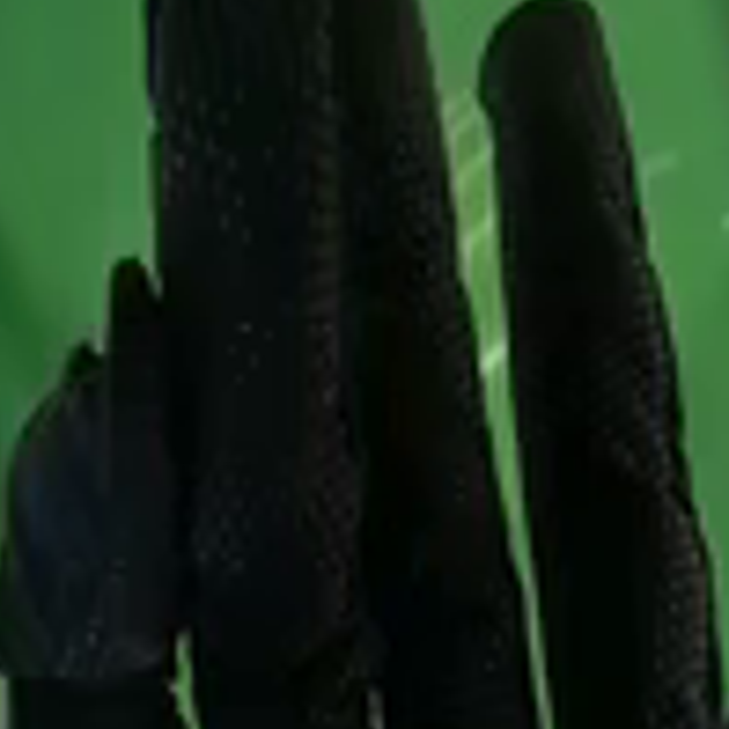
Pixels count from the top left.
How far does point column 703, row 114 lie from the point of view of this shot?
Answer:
Point column 703, row 114 has a depth from the camera of 1.225 meters.
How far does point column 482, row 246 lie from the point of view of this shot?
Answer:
Point column 482, row 246 has a depth from the camera of 1.264 meters.
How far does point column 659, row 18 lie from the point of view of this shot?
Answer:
Point column 659, row 18 has a depth from the camera of 1.210 meters.
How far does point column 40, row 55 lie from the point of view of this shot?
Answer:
Point column 40, row 55 has a depth from the camera of 1.266 meters.
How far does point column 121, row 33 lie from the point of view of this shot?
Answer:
Point column 121, row 33 has a depth from the camera of 1.262 meters.
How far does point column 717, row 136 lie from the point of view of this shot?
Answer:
Point column 717, row 136 has a depth from the camera of 1.228 meters.
